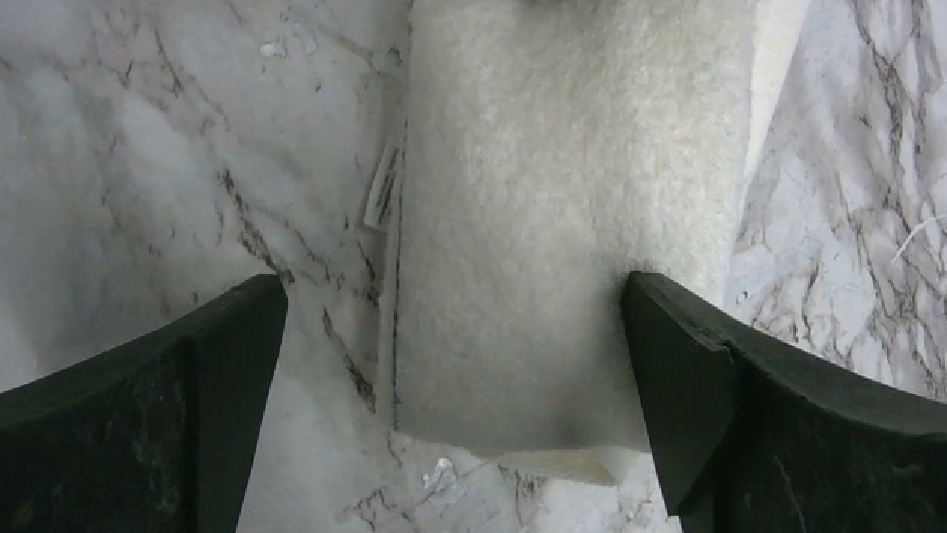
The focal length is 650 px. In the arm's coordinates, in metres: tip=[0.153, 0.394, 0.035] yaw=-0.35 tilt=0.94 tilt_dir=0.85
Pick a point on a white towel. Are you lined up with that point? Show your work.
White towel: at (587, 125)
Where the gripper would land if lowered vertically: (453, 286)
Gap right in the picture ≈ 0.022 m
Gap up in the picture ≈ 0.035 m
Picture right, in the arm's axes = (cos(yaw), sin(yaw)) = (cos(-0.35), sin(-0.35)) = (0.939, -0.343)
Picture up, in the arm's axes = (-sin(yaw), cos(yaw)) = (0.343, 0.939)
Move = gap right × picture right + gap up × picture up = 0.022 × (0.939, -0.343) + 0.035 × (0.343, 0.939) = (0.033, 0.025) m
New position = tip + move = (0.153, 0.394) + (0.033, 0.025) = (0.186, 0.419) m
Distance to move = √(0.033² + 0.025²) = 0.041 m
Lined up (within 0.02 m)? 0.041 ≥ 0.02, so no
